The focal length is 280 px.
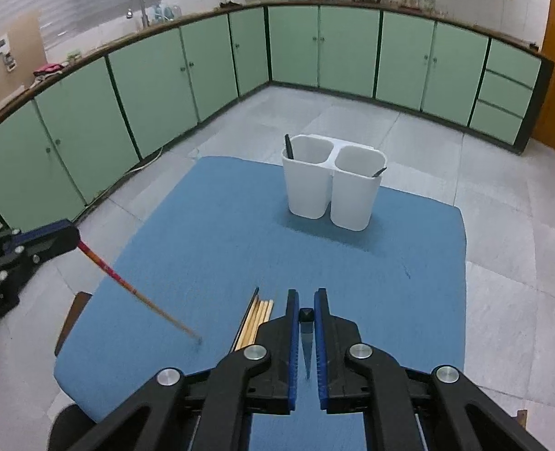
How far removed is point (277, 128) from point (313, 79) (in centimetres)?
69.9

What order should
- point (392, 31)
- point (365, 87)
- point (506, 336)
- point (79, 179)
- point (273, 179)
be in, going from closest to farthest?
1. point (273, 179)
2. point (506, 336)
3. point (79, 179)
4. point (392, 31)
5. point (365, 87)

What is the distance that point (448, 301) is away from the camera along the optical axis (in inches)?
13.69

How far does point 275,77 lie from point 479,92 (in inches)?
65.44

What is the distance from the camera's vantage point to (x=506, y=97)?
1.229 metres

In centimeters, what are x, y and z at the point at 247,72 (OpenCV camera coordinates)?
(-26.2, -120.0, 197.5)

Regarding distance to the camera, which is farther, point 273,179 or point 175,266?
point 273,179

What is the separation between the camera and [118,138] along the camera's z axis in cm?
133.1

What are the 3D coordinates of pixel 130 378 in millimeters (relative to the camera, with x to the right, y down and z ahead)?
(-213, 212, 314)

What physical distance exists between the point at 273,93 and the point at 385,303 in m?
2.167

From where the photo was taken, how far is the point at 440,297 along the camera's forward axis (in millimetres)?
355

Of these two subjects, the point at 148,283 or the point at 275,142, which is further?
the point at 275,142

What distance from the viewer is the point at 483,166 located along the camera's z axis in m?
1.349

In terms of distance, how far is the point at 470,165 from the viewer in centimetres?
135.6

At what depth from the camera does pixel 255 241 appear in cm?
46.0

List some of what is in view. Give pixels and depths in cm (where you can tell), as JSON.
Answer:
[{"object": "black chopstick", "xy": [306, 339]}, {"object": "white two-compartment utensil holder", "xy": [333, 187], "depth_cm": 40.8}, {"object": "blue mat", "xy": [223, 234], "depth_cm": 47.7}]

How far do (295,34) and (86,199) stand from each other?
185.9 cm

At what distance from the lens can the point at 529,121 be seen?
120.4cm
